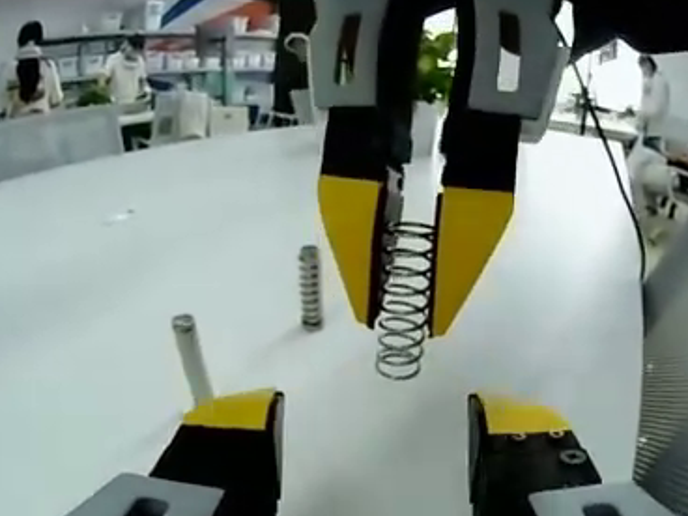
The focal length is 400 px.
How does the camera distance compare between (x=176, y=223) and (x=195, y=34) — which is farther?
(x=195, y=34)

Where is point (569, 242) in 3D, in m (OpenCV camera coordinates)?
(0.258, -0.013, 0.403)

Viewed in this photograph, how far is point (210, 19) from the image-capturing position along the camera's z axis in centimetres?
403.6

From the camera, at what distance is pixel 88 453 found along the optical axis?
0.156m

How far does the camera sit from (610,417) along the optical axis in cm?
17.2

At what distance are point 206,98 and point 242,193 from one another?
2.715 m

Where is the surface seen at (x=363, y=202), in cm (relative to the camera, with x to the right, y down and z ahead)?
(0.6, -1.6, 11.6)

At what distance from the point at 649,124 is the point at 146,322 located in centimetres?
388.3

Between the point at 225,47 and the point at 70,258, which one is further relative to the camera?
the point at 225,47

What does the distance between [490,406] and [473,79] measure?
0.303ft

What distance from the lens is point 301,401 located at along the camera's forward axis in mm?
209

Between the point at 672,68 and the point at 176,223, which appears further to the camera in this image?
the point at 672,68

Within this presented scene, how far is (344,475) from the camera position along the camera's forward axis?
162 mm

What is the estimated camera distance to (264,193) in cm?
59.8

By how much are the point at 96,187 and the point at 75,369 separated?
571 mm

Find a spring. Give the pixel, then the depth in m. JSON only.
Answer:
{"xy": [402, 300], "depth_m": 0.126}

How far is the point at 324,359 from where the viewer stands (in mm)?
242

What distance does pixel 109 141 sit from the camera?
1.067 metres
